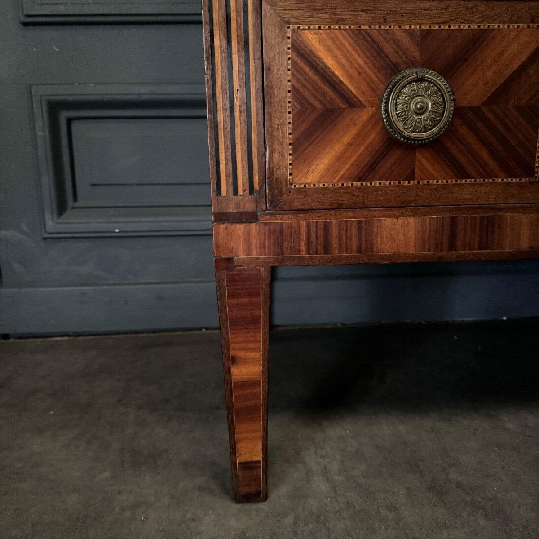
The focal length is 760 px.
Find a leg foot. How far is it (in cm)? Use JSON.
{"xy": [246, 374], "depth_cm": 61.9}
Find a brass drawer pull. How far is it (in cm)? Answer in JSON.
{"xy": [417, 105], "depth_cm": 58.1}
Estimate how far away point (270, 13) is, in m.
0.569
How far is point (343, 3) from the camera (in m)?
0.572
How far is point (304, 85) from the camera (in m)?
0.581
